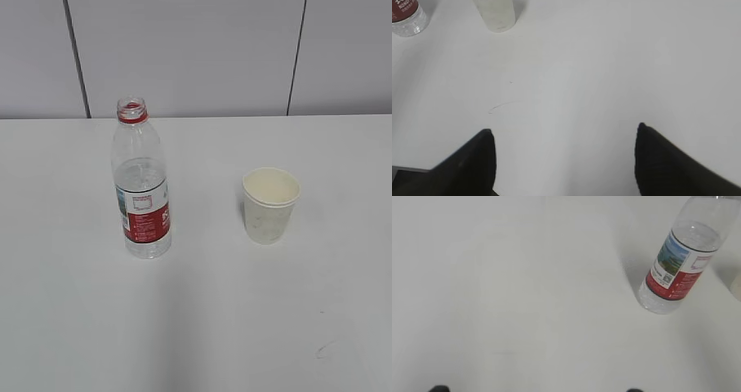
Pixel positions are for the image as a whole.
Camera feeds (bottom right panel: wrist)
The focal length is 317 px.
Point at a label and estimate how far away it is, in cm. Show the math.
Location: (676, 268)
Opposite edges: (657, 257), (697, 278)
Apparent span = √((697 - 657)² + (278 - 257)²) = 45 px
True span ≈ 5.6 cm
Depth = focal length · true span / apparent span = 317 · 5.6 / 45 = 39.4 cm
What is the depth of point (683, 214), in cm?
37.1
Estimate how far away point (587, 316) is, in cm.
46.2
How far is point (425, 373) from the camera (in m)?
0.381
